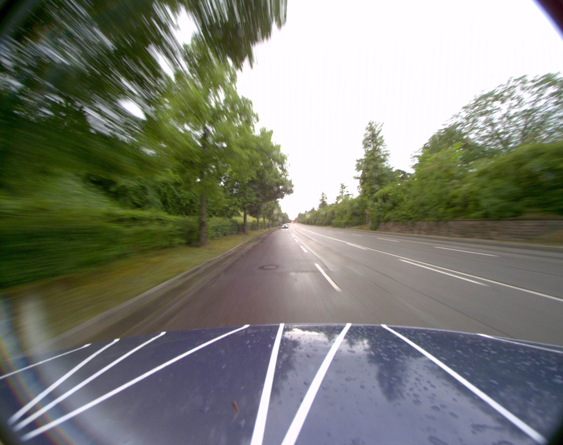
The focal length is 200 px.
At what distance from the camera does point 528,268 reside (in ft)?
20.8

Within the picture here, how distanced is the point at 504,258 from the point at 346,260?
5978mm

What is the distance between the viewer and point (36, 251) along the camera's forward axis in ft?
11.3

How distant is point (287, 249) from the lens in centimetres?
1248

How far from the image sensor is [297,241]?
17093 millimetres

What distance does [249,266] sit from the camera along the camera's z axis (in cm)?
780

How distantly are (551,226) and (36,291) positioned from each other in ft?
59.0

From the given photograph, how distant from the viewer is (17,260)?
3209 mm

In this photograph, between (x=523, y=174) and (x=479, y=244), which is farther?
(x=479, y=244)

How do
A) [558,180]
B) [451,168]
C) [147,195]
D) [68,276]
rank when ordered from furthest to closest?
[451,168] > [147,195] > [558,180] > [68,276]

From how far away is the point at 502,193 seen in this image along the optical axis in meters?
10.9

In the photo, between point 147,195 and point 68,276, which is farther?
point 147,195

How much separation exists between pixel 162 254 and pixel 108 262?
219 centimetres

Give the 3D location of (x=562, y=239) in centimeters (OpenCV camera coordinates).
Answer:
(1241, 67, 877)

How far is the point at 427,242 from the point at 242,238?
44.4ft

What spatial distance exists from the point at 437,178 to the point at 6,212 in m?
21.8

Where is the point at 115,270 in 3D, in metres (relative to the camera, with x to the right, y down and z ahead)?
(-4.22, 1.17, 4.99)

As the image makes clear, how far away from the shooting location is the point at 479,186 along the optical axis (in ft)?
41.8

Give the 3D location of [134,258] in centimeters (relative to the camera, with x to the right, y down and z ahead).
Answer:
(-447, 103, 596)

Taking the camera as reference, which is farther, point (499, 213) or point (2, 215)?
point (499, 213)

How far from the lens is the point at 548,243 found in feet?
29.6

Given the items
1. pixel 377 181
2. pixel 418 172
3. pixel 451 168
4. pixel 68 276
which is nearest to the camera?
pixel 68 276

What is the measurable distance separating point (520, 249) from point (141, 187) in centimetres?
1504
